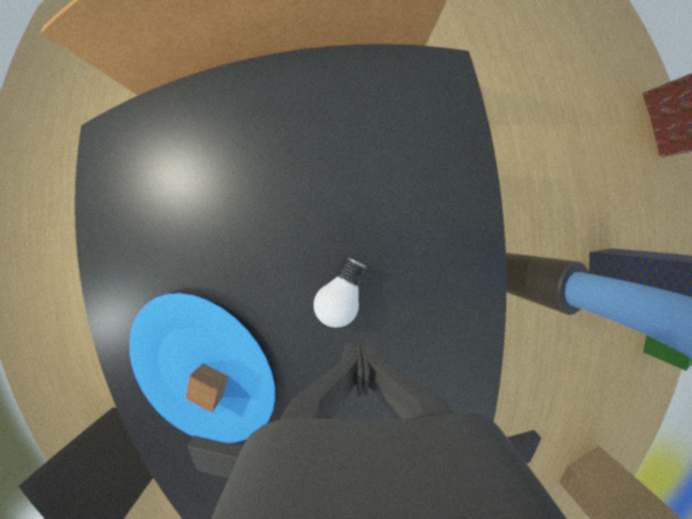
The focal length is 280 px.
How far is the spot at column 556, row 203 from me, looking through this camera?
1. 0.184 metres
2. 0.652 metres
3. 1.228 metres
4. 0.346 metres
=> 3
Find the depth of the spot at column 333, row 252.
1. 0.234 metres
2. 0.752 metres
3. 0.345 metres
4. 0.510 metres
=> 3
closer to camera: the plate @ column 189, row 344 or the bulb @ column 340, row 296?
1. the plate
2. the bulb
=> 2
